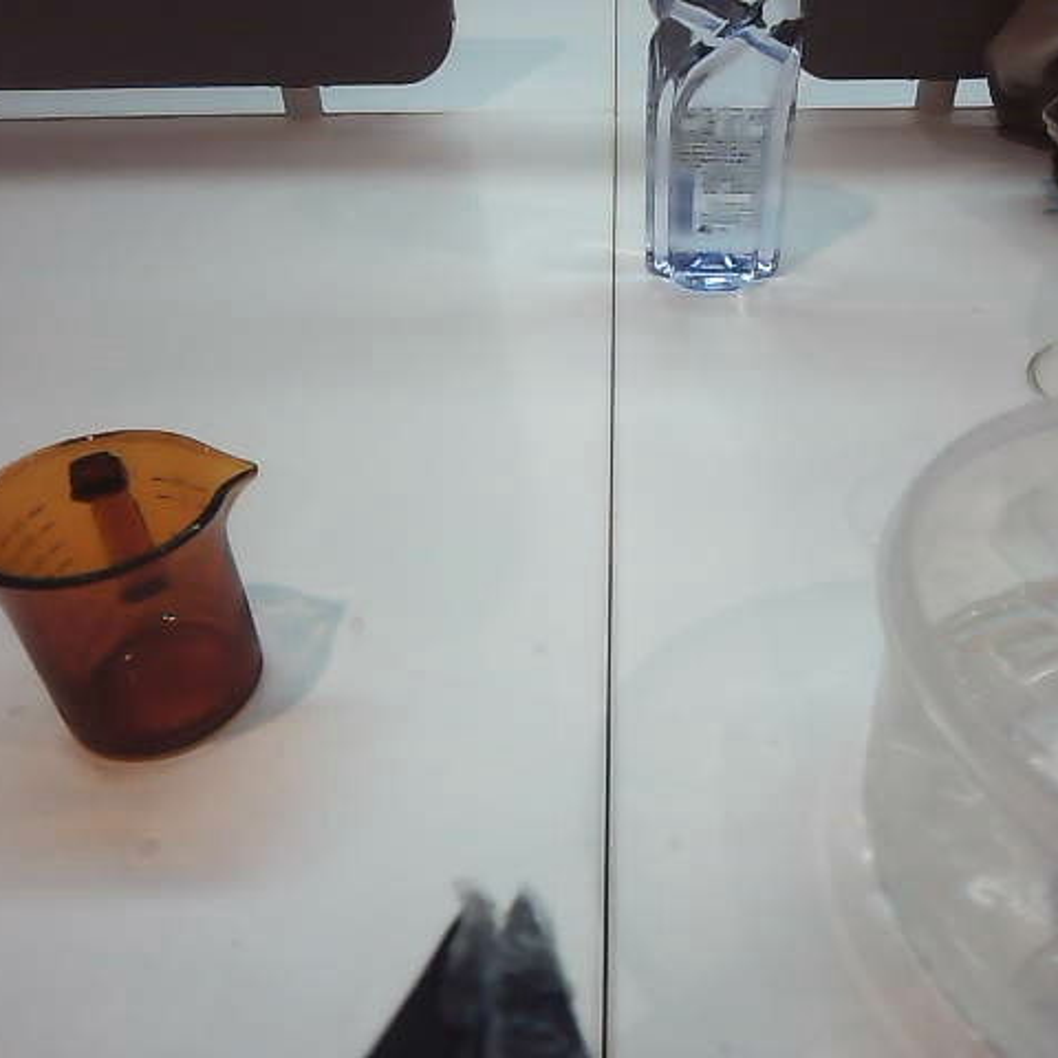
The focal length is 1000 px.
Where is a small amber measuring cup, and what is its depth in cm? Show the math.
Location: (95, 538)
Endpoints: (31, 455), (250, 694)
Apparent size = √((250 − 31)² + (694 − 455)²) = 324 px
Physical size ≈ 7.8 cm
Depth = focal length × physical size ÷ apparent size = 1000 × 7.8 ÷ 324 = 24.1 cm
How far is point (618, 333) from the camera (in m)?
0.42
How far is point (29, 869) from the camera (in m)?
0.23
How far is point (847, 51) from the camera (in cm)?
61.0
